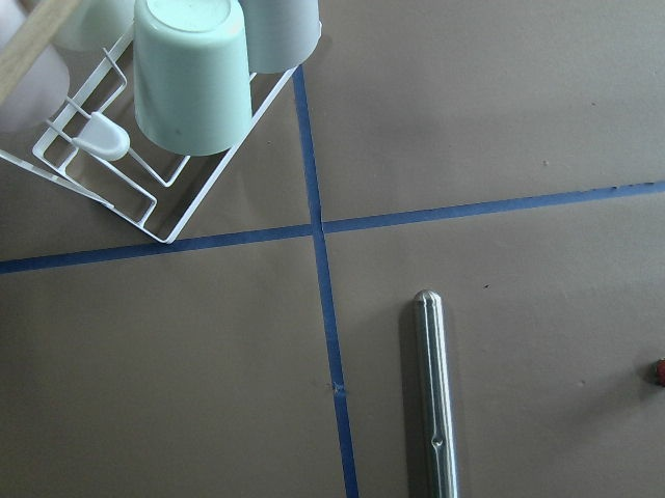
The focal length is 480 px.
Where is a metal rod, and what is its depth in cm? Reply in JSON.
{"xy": [440, 435], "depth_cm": 37.9}
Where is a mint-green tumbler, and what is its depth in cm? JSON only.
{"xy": [192, 99], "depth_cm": 27.6}
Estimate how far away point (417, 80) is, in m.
0.421
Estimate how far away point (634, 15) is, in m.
0.439
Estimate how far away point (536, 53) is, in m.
0.430
